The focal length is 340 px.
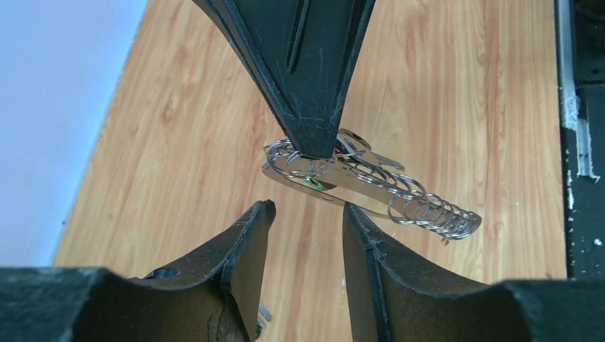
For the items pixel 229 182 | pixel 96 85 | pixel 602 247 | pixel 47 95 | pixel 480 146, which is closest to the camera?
pixel 602 247

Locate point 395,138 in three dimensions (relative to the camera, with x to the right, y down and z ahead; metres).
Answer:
(0.114, -0.040, 0.411)

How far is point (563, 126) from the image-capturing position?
1.138ft

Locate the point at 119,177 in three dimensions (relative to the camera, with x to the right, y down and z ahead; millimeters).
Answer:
(-307, 11, 567)

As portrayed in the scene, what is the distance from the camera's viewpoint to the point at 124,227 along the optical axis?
526 millimetres

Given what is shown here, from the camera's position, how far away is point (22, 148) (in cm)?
53.7

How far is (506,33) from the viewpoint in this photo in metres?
0.402

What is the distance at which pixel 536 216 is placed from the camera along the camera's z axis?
0.331m

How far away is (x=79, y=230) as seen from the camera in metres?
0.560

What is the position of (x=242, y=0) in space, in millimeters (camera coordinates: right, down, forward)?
(-21, -60, 118)

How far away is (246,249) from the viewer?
9.4cm

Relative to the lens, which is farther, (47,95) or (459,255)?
(47,95)

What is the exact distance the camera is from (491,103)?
1.254 ft

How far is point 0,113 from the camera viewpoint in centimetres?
50.8

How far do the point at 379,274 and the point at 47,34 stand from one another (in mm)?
700

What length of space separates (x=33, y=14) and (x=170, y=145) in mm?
304

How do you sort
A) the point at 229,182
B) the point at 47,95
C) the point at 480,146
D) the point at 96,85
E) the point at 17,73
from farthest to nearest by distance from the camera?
the point at 96,85 → the point at 47,95 → the point at 17,73 → the point at 229,182 → the point at 480,146

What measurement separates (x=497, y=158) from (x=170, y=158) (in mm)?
458

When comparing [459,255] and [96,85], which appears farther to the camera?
[96,85]

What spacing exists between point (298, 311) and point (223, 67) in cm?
39.7

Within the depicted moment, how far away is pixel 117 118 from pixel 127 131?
1.88 inches

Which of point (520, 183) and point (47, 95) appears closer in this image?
point (520, 183)

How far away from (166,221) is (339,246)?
0.266 metres
